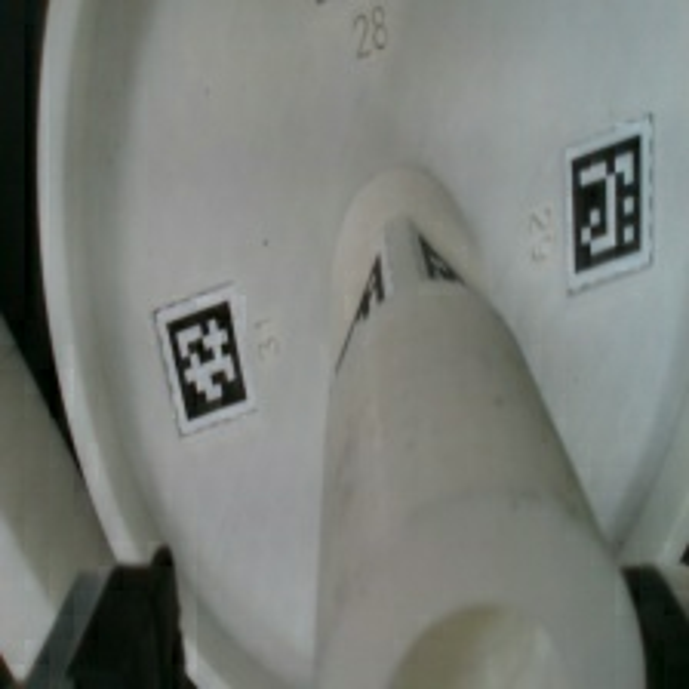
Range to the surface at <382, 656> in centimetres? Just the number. 6.0
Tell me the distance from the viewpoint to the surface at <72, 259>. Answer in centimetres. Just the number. 14.4
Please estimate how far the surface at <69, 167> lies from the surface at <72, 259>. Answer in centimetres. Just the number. 1.6
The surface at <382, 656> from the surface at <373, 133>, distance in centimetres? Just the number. 10.0
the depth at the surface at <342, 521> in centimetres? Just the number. 6.7
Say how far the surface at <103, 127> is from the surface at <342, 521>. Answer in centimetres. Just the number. 11.2
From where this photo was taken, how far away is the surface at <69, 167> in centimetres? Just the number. 13.8
